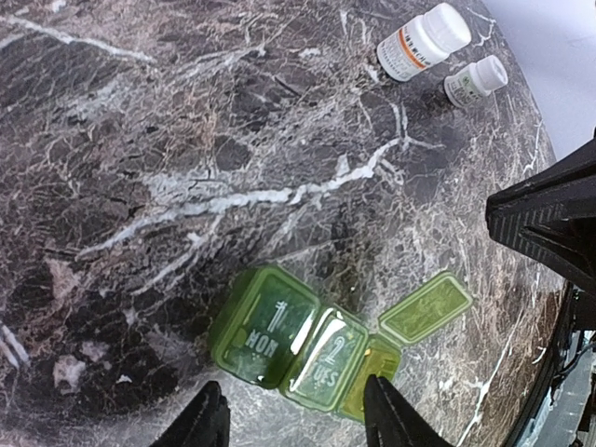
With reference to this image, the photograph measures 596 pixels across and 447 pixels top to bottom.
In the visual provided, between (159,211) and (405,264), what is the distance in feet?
0.439

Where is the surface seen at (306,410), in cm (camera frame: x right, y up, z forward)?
(0.8, -8.8, 13.5)

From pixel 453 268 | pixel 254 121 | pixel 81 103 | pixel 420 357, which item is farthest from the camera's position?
pixel 453 268

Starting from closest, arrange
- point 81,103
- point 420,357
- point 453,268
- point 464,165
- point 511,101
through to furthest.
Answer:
point 81,103
point 420,357
point 453,268
point 464,165
point 511,101

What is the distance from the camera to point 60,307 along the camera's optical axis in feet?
0.307

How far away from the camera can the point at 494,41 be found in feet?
1.084

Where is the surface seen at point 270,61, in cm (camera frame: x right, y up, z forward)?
(-1.0, 8.3, 14.9)

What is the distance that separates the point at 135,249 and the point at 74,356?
0.049 meters

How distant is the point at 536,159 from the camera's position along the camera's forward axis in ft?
1.086

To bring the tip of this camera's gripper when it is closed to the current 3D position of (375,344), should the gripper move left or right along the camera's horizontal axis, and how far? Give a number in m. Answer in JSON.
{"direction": "right", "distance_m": 0.035}

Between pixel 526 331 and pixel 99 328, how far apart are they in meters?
0.370

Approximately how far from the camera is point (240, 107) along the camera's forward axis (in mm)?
138

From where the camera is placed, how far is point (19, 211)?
8.9 centimetres

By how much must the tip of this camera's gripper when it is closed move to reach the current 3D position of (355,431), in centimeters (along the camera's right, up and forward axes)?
(3.3, -5.9, 5.5)

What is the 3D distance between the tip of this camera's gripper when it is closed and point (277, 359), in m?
0.017

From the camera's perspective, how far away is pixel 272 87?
147 mm

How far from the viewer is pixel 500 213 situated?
12.2 cm

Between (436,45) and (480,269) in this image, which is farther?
(480,269)

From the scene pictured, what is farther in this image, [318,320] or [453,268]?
[453,268]

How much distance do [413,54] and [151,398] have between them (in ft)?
0.738

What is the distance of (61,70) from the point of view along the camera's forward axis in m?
0.099

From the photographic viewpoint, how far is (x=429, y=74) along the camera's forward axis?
0.718 ft

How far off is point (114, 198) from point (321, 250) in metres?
0.094

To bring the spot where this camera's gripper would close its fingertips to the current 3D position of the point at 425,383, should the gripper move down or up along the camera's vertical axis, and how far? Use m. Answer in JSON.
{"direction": "down", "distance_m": 0.048}

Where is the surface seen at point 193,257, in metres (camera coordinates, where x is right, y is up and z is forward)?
(-0.038, -0.013, 0.121)

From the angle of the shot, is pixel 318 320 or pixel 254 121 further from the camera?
pixel 254 121

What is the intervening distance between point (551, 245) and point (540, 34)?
0.511 metres
